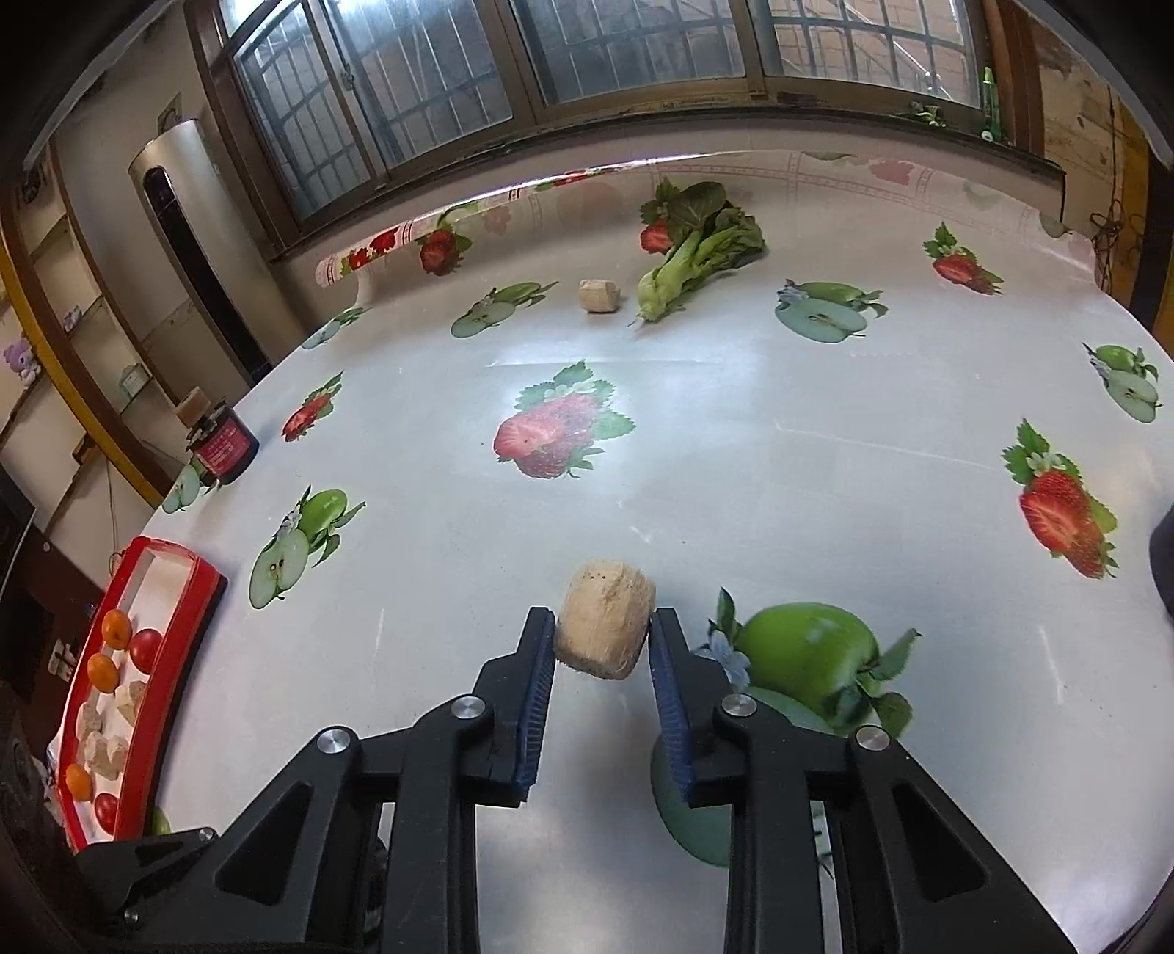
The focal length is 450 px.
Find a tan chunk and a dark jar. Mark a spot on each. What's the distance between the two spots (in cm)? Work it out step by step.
Tan chunk: at (606, 630), depth ≈ 11.3 cm
Dark jar: at (224, 445), depth ≈ 29.8 cm
Offset in the image plane ≈ 34.6 cm
Depth offset = 29.8 − 11.3 = 18.5 cm
Total distance = √(offset in the image plane² + depth offset²) = √(34.6² + 18.5²) = 39.2 cm
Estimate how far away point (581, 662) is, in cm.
11.5
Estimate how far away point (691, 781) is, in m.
0.066
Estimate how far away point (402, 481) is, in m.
0.236
